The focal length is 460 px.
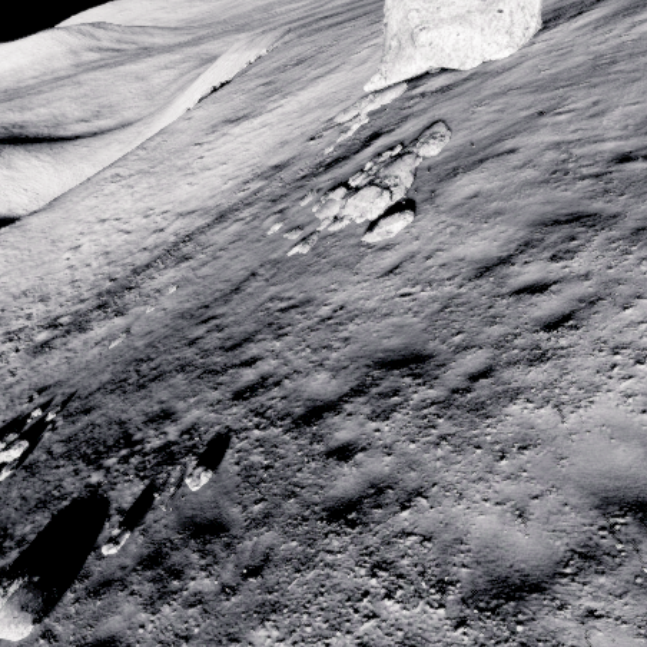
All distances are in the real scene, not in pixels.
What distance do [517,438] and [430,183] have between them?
29.2 feet

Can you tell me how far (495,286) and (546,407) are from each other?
2967 millimetres

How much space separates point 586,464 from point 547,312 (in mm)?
2766

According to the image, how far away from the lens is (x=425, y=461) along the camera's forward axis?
19.4 feet

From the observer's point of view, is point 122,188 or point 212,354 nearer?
point 212,354

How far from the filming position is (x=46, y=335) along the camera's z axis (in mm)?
23319

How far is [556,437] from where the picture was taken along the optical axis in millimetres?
5391

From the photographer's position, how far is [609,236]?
7.73 m

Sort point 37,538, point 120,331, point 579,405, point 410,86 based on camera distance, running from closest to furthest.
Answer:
point 579,405 < point 37,538 < point 120,331 < point 410,86

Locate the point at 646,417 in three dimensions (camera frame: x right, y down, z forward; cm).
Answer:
(367, 108, 512)

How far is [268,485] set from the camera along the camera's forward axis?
6.96m

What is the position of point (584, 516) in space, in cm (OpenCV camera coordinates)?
(268, 198, 454)

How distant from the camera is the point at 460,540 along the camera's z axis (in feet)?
16.0

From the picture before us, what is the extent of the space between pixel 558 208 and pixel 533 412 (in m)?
5.08

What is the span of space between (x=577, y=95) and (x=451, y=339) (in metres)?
9.45

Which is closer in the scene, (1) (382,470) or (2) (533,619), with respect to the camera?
(2) (533,619)

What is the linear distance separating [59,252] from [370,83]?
25833 millimetres

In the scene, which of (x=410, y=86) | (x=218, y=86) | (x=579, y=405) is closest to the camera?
(x=579, y=405)

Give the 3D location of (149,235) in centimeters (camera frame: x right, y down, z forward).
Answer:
(-1061, -527, 2854)

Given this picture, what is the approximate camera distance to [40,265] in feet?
112

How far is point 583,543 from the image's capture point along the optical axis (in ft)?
14.3

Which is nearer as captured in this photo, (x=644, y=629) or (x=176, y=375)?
(x=644, y=629)

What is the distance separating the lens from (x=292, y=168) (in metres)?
22.9
